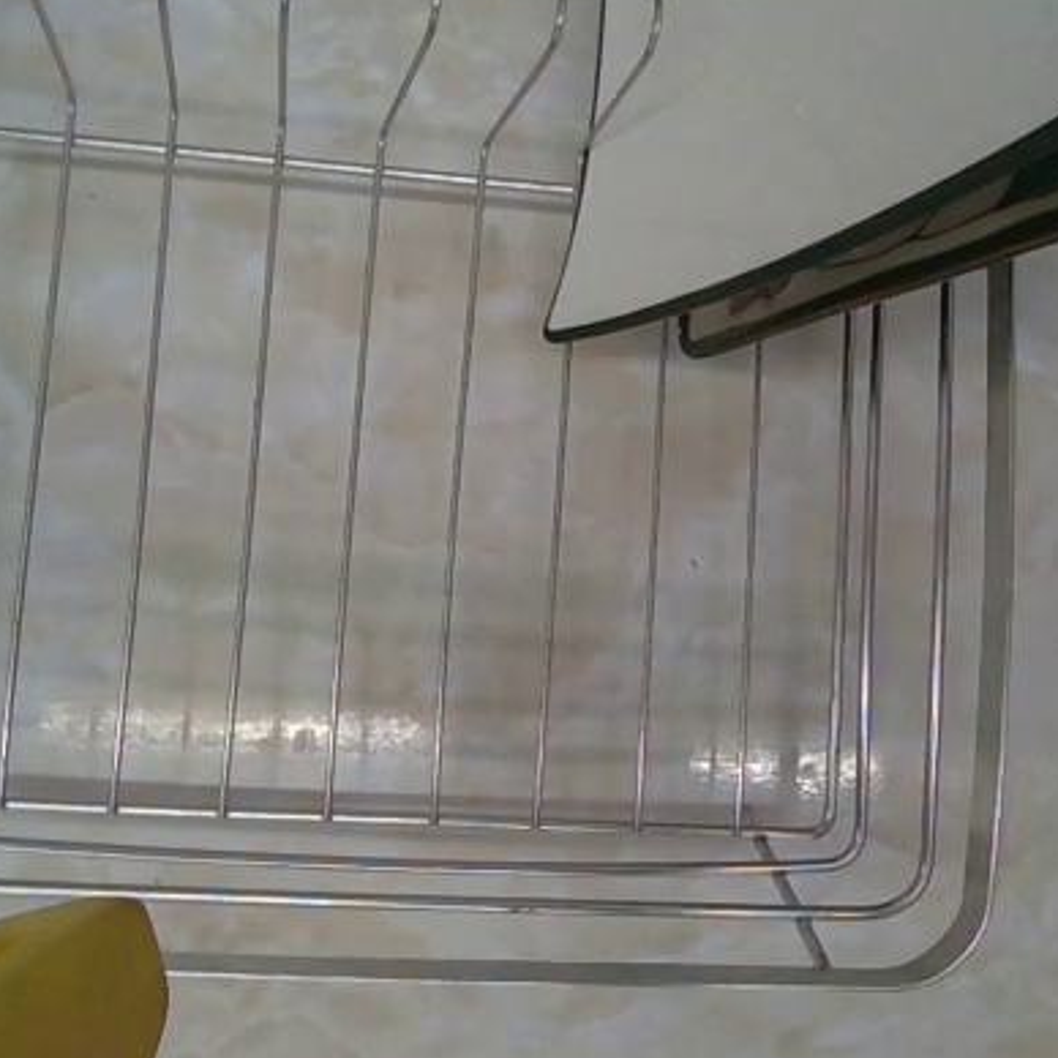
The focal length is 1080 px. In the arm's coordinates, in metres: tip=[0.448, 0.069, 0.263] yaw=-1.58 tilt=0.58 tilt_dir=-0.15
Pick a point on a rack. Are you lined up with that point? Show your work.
Rack: pixel (388, 636)
Where the gripper would land: (606, 750)
Gap right in the picture ≈ -0.068 m
Gap up in the picture ≈ 0.036 m
Picture right, in the arm's axes = (cos(yaw), sin(yaw)) = (cos(-1.58), sin(-1.58)) = (-0.009, -1.000)
Picture up, in the arm's axes = (-sin(yaw), cos(yaw)) = (1.000, -0.009)
Move = gap right × picture right + gap up × picture up = -0.068 × (-0.009, -1.000) + 0.036 × (1.000, -0.009) = (0.037, 0.068) m
Goal = tip + move = (0.448, 0.069) + (0.037, 0.068) = (0.485, 0.137) m
Length of the move = √(0.037² + 0.068²) = 0.077 m
Lined up (within 0.02 m)? 0.077 ≥ 0.02, so no
